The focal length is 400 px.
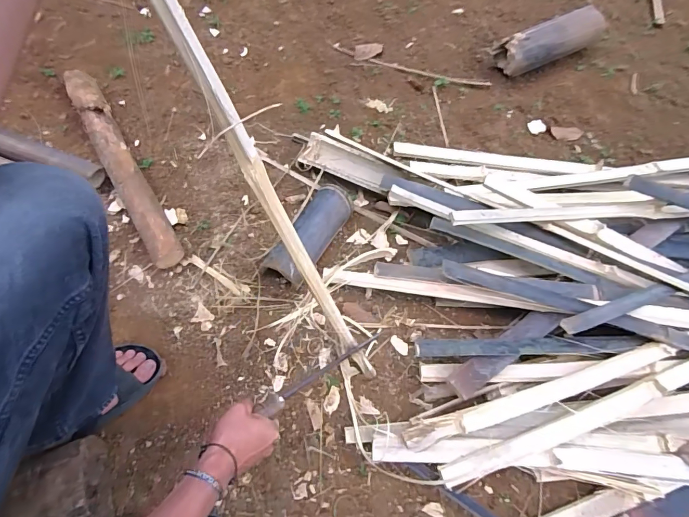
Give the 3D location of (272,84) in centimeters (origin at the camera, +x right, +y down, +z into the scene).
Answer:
(-20.1, -47.6, 107.6)

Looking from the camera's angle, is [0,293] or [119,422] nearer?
[0,293]

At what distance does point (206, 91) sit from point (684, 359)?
0.886 metres

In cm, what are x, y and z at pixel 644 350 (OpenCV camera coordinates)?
(52.2, 16.3, 76.7)

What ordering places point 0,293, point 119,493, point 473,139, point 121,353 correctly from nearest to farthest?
point 0,293 < point 119,493 < point 121,353 < point 473,139

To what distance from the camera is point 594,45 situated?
127.1 cm

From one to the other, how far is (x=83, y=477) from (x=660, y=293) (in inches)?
38.76

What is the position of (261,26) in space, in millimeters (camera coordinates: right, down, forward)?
(-247, -682, 1154)

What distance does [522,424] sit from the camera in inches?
28.27

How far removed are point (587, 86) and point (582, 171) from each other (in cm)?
35.7

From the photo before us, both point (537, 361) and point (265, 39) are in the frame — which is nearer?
point (537, 361)

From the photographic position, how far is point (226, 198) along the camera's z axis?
0.881 meters

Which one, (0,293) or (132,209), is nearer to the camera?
(0,293)

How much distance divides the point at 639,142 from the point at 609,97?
0.153 meters

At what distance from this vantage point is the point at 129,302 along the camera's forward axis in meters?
0.742

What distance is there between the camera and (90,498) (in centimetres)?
50.4

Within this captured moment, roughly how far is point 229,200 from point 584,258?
2.436ft

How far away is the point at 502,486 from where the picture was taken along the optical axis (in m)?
0.729

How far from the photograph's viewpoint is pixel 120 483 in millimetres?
602

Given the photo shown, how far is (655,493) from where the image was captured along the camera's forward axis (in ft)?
2.324

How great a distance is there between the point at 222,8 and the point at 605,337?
1.307m

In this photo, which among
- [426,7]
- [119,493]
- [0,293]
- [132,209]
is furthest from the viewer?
[426,7]

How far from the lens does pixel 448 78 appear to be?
3.856ft
